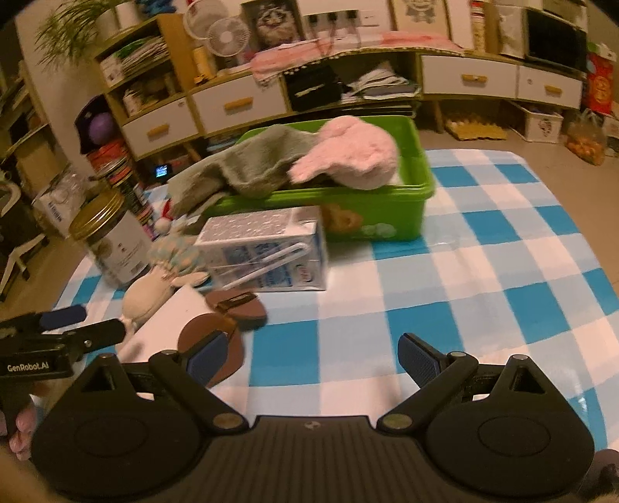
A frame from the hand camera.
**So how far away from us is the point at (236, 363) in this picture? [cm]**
21.2 cm

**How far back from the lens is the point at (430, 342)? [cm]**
19.8 cm

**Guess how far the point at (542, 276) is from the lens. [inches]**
8.2 in

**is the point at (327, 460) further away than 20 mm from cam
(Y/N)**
Y

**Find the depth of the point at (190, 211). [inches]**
10.2 in

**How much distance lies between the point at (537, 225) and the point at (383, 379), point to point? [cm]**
25.0 cm

